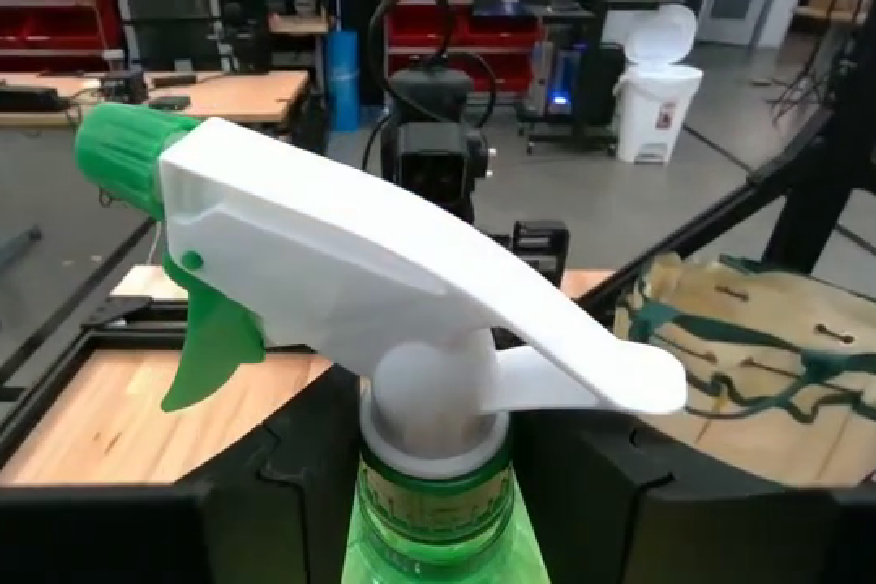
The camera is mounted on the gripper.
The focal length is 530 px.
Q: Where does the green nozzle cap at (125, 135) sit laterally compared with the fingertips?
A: Left 0.047 m.
